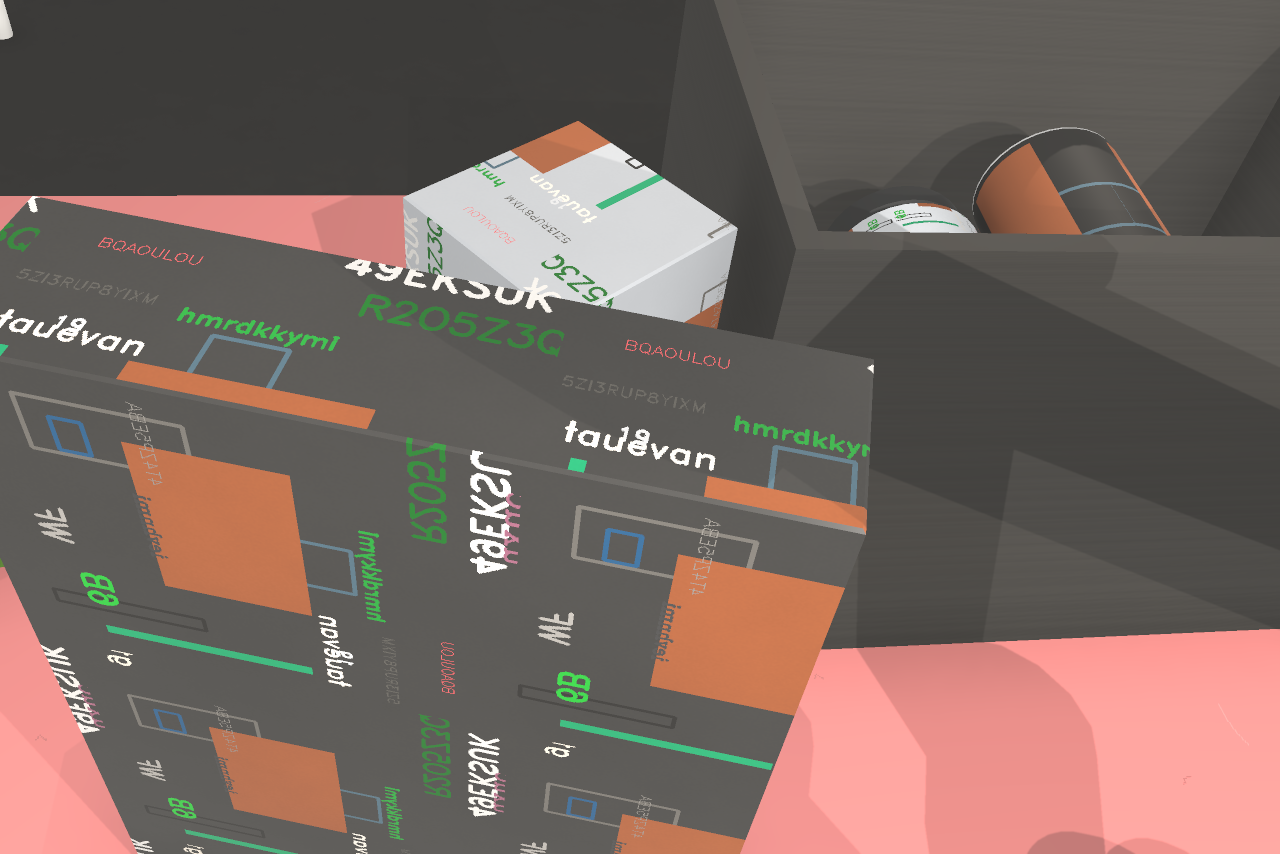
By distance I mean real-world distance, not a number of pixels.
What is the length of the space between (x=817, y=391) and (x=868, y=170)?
34.1cm

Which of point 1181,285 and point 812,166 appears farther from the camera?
point 812,166

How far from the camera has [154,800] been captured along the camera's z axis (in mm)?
380

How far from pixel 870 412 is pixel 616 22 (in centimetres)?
204.4

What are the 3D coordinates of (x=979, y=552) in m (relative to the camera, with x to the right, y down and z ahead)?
(0.137, 0.050, 0.479)

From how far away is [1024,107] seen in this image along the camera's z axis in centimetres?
55.4

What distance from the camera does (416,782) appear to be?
0.34m

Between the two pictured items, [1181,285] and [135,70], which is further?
[135,70]

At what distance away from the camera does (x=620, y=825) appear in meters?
0.34

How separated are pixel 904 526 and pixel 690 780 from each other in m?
0.18

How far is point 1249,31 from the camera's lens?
53.9cm

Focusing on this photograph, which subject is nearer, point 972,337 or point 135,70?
point 972,337

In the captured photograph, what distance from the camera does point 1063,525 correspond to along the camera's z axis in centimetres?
47.2

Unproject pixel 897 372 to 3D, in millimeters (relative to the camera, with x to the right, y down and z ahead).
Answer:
(86, -18, 395)

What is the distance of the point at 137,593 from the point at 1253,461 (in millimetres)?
395

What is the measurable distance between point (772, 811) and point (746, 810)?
0.508 feet

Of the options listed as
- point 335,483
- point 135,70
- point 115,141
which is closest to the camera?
point 335,483

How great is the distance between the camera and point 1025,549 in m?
0.48

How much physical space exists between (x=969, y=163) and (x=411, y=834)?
1.311 feet

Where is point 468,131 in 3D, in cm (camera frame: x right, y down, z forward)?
(-27.0, -46.5, 187.2)

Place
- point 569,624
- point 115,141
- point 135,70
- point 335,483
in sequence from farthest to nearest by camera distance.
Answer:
point 135,70 > point 115,141 > point 569,624 > point 335,483

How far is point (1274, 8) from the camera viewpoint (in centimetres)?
53.1

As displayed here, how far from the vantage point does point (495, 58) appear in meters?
2.03
